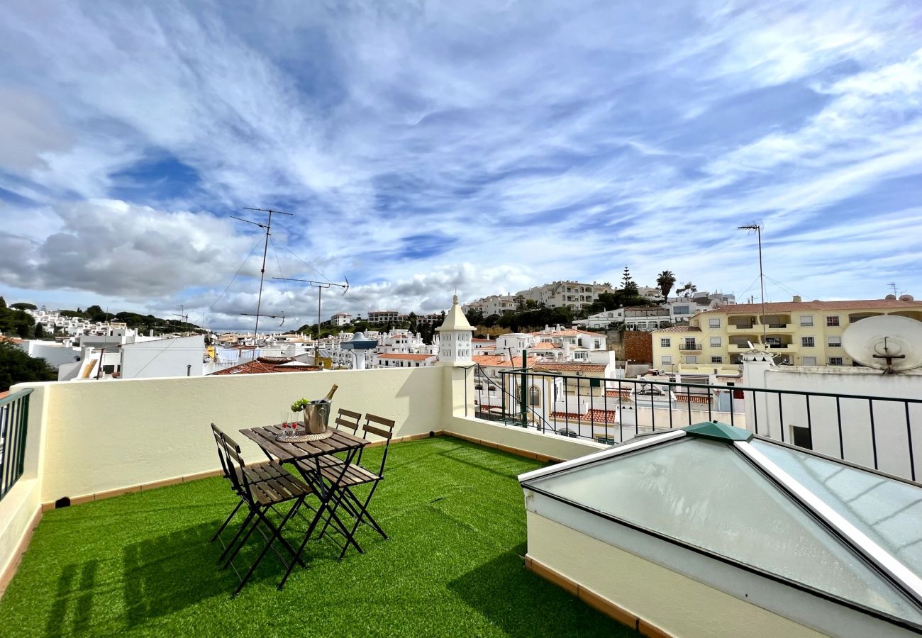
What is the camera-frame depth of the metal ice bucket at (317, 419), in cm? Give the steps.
Opposite edges: (316, 400), (316, 434)
Real size across the view ≈ 27.9 cm
Size in the image = 434 - 400 = 34 px
Focal length ≈ 370 px
Distance from the camera = focal length * real size / size in the image = 370 * 27.9 / 34 = 303.6 cm
